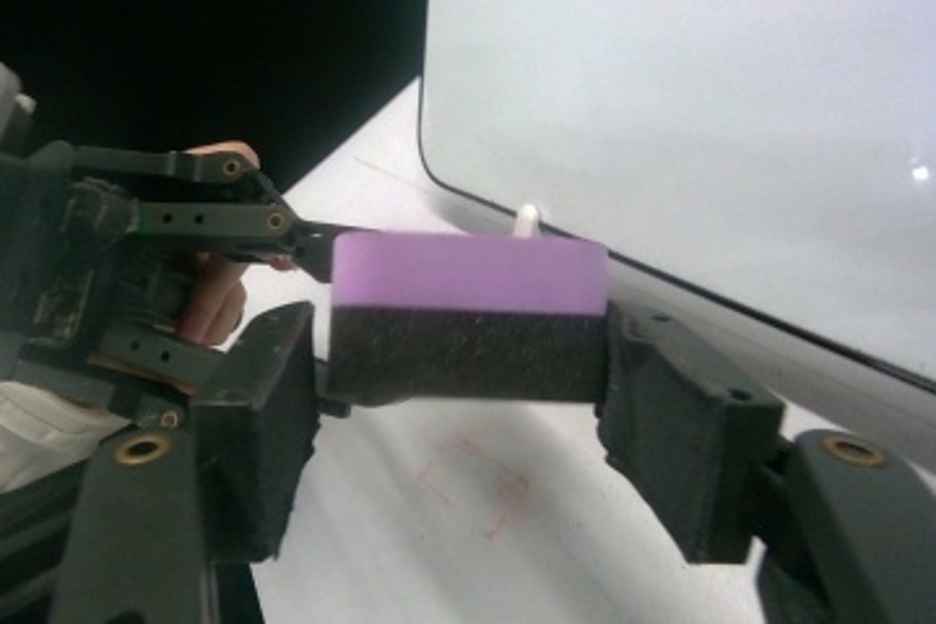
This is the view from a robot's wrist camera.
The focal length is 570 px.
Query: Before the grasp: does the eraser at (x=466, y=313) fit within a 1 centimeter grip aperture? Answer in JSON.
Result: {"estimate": false}
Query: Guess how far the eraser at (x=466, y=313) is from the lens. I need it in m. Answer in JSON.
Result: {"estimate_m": 0.094}
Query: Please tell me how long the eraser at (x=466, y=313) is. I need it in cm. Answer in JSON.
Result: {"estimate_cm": 4.5}
